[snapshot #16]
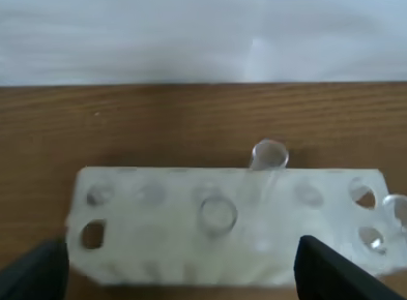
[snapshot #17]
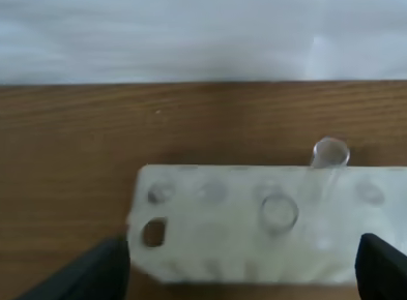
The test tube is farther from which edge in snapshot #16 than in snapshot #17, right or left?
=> Right
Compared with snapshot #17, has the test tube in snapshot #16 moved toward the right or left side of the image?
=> Left
